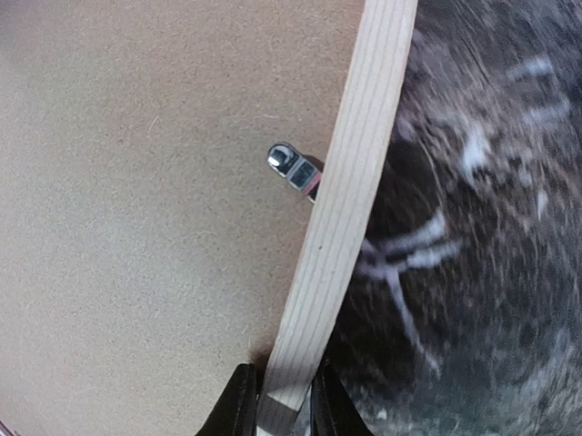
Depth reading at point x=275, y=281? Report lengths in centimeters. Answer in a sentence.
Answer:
The depth at point x=275, y=281 is 9.3cm.
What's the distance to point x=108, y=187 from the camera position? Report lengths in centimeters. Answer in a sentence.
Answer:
Along the camera's viewing axis, point x=108, y=187 is 10.2cm out.
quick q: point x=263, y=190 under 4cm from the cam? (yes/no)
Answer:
no
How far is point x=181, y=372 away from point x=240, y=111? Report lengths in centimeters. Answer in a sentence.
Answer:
The distance separating point x=181, y=372 and point x=240, y=111 is roughly 9.4cm.
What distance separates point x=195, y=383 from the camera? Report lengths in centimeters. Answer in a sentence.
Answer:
The camera sees point x=195, y=383 at a depth of 10.2cm.
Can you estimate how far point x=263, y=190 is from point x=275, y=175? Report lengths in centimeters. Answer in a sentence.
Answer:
From point x=275, y=175 to point x=263, y=190 it is 0.5cm.
